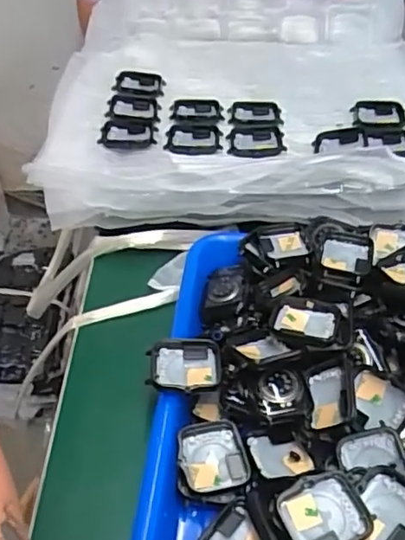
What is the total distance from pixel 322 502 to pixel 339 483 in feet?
0.045

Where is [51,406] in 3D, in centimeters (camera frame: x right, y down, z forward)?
(-31.5, 28.5, 116.9)

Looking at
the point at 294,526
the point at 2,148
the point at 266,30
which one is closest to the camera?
the point at 294,526

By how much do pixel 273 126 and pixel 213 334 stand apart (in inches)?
8.91

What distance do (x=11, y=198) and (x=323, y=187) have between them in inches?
56.12

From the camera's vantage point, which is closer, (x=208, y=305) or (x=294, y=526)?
(x=294, y=526)

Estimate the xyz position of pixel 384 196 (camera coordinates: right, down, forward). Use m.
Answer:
(0.146, -0.059, 0.462)

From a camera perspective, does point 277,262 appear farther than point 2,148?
No

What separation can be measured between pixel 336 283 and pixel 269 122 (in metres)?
0.192

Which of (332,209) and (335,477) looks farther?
(332,209)

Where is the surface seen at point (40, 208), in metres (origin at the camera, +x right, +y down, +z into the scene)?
(-0.484, -0.180, 1.713)

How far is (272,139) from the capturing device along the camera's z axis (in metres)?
0.499

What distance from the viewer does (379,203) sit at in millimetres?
468

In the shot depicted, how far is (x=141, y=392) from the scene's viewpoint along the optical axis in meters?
0.428

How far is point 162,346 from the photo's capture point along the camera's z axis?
1.182 feet

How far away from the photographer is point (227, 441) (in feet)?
1.096

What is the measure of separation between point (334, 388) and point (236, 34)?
1.484 feet

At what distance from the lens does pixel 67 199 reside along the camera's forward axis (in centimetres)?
47.8

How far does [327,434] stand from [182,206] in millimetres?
231

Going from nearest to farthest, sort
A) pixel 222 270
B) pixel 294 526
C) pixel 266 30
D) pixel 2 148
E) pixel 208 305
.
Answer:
pixel 294 526
pixel 208 305
pixel 222 270
pixel 266 30
pixel 2 148

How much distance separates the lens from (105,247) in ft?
1.581

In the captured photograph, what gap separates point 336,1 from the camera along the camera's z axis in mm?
666

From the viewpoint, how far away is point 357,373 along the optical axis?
0.346m
